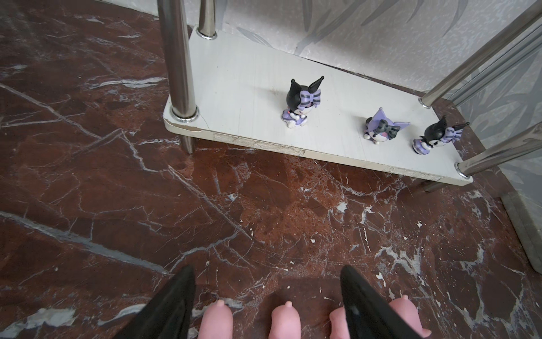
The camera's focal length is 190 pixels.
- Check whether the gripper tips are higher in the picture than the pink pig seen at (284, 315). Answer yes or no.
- Yes.
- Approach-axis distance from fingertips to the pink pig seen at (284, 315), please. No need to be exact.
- Looks like 5 cm.
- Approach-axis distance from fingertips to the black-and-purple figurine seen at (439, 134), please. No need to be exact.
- Looks like 21 cm.
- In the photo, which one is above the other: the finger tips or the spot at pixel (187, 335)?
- The finger tips appear above the spot at pixel (187, 335) in the photo.
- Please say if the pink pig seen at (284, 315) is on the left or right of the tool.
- Right, no doubt.
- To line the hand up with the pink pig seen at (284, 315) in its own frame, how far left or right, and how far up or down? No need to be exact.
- Go 2 cm right and 12 cm down.
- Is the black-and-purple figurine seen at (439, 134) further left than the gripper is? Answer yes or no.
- No.
